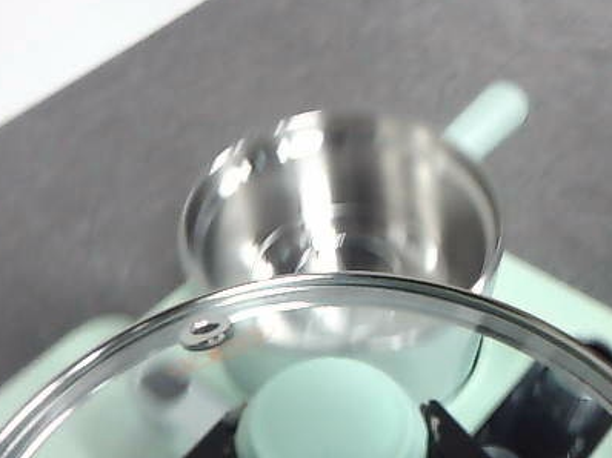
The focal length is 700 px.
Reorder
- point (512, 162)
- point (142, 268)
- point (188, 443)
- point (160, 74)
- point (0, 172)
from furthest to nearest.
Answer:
point (160, 74) → point (0, 172) → point (512, 162) → point (142, 268) → point (188, 443)

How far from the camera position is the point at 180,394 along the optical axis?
174mm

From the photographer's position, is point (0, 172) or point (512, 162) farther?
point (0, 172)

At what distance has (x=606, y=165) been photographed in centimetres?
54.0

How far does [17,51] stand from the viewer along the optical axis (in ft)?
2.08

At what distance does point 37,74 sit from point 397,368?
572 millimetres

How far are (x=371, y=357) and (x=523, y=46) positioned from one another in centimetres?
54.5

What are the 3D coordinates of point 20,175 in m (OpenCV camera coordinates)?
(-0.237, -0.044, 0.596)

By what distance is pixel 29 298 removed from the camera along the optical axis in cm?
50.6

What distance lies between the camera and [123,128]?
24.67 inches

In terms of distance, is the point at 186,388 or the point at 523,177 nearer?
the point at 186,388

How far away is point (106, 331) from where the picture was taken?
375 millimetres

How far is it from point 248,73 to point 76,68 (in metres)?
0.17

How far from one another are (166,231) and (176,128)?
0.12m

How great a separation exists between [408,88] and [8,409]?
0.43 metres

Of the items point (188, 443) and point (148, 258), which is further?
point (148, 258)

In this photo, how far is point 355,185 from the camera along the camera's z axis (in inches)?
15.68

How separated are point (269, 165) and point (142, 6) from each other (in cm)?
40.4

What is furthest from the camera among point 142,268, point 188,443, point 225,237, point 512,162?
point 512,162

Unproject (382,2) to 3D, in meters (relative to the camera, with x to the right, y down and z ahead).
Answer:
(0.078, -0.231, 0.723)

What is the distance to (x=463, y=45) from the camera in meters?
0.66

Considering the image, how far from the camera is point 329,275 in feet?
0.61

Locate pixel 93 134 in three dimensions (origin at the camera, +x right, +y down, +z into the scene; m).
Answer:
(-0.186, -0.082, 0.625)
